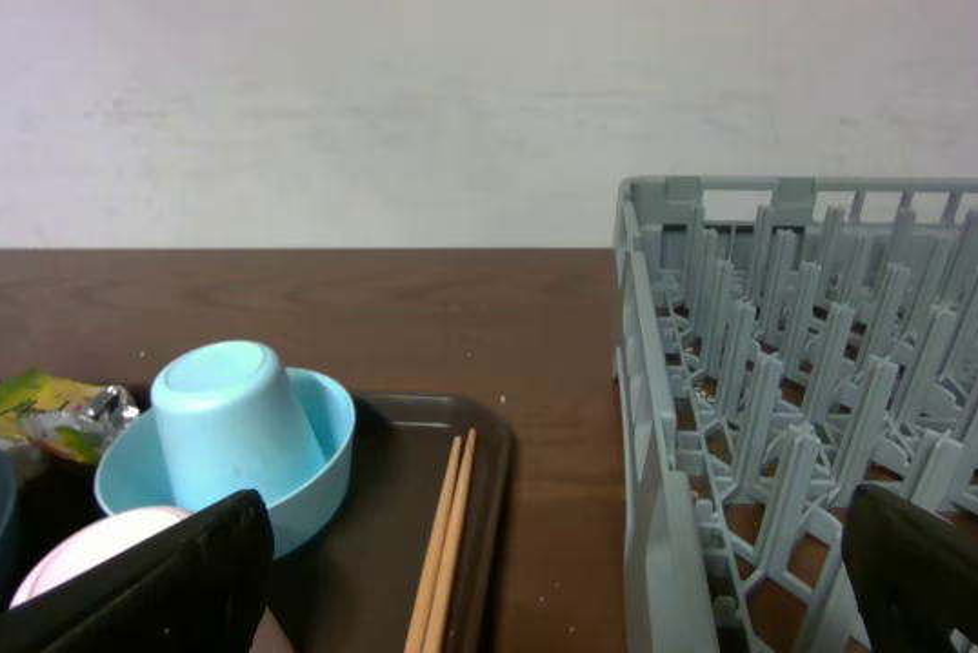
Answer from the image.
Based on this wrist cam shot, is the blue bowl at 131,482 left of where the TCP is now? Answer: yep
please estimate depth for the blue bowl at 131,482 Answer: roughly 11.1 inches
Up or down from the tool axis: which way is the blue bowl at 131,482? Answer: down
